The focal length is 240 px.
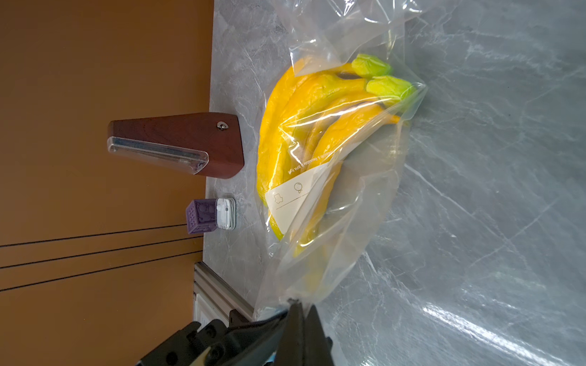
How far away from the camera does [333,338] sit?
11.79 inches

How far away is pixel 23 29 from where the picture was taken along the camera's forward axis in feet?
1.391

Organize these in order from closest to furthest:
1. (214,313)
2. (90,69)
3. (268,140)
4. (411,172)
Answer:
(411,172) → (268,140) → (90,69) → (214,313)

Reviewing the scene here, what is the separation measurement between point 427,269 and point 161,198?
1.875ft

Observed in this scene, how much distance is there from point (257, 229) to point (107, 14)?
49.8 cm

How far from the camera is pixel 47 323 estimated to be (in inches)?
19.01

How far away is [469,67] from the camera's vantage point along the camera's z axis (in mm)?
190

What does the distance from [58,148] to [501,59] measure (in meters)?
0.666

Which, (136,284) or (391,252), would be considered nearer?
(391,252)

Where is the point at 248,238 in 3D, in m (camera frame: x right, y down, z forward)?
(-0.083, 0.097, 0.455)

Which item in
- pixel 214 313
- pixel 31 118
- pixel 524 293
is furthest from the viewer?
pixel 214 313

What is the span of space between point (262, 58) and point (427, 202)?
0.353m

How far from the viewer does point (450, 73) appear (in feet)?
0.660

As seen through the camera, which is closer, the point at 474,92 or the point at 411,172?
the point at 474,92

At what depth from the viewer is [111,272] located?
53.9 centimetres

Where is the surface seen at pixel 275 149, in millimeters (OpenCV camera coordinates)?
(-17, -32, 246)

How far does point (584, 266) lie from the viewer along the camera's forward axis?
0.474 ft

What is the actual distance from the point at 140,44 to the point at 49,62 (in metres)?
0.154

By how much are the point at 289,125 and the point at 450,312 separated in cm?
21.5

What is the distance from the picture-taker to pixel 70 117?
18.55 inches

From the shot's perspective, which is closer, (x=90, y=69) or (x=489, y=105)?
(x=489, y=105)

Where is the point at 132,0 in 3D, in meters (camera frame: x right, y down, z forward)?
(-0.335, -0.357, 0.510)

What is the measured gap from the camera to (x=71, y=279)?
50.0 cm
